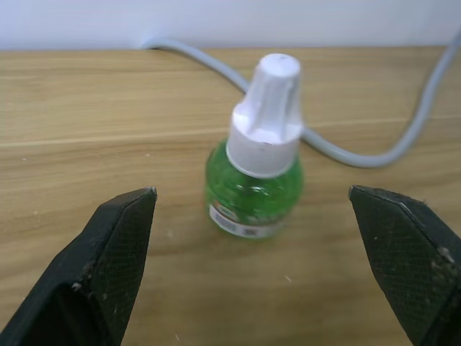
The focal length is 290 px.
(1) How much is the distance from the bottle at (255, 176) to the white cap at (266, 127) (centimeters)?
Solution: ~2.1 centimeters
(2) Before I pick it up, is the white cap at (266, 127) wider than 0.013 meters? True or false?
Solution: true
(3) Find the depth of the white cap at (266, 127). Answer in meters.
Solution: ~0.091 meters
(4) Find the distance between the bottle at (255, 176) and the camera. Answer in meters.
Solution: ~0.104 meters
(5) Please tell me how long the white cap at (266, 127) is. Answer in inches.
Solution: ~1.6 inches
